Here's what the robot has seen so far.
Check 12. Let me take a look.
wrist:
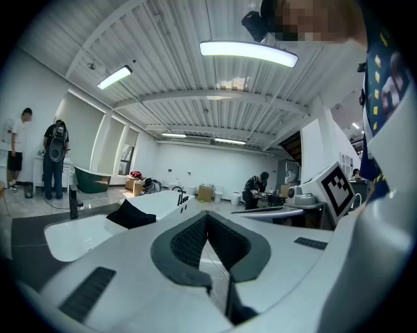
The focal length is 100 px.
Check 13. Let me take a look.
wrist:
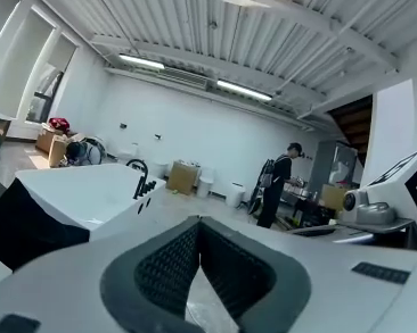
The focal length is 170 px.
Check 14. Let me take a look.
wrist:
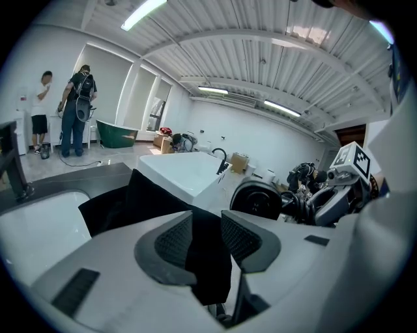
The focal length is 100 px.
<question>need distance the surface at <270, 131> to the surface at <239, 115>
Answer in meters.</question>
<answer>1.53</answer>
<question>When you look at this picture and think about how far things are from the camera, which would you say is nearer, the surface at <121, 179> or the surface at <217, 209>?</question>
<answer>surface at <121, 179></answer>
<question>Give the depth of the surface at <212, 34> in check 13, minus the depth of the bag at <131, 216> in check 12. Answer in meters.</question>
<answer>1.81</answer>
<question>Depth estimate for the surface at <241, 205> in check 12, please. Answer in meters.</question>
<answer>4.22</answer>
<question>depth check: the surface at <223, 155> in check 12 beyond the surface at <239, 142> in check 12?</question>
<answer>yes</answer>
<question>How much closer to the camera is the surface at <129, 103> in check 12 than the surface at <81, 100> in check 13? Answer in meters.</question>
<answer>1.62</answer>
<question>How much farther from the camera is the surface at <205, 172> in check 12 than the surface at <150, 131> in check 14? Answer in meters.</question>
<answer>1.40</answer>
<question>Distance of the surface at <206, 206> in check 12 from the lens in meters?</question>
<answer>3.53</answer>
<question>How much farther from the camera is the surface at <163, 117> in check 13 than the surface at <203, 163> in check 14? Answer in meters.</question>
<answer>2.78</answer>
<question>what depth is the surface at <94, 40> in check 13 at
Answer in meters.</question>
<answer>2.92</answer>
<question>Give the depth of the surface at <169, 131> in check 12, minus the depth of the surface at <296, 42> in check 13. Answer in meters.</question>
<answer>2.34</answer>
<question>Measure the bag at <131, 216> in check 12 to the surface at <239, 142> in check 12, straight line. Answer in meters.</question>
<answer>3.86</answer>
